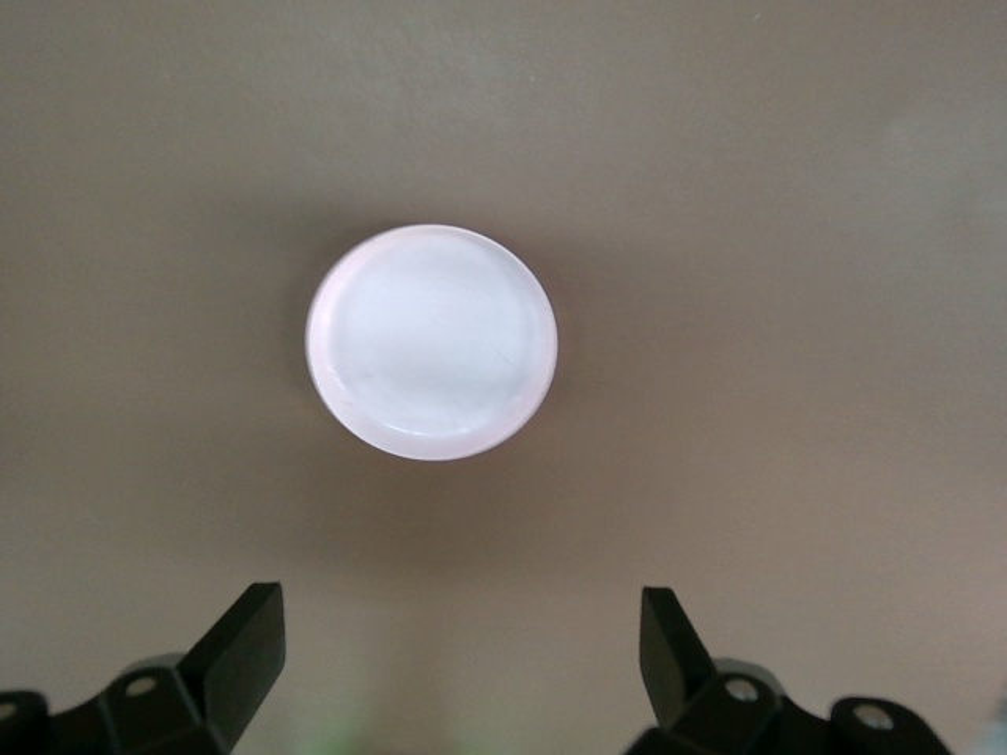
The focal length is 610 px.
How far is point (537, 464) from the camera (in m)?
0.52
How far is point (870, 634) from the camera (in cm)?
61.9
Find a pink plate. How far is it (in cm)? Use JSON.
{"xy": [431, 343], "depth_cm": 46.8}
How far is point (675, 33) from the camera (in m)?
0.41
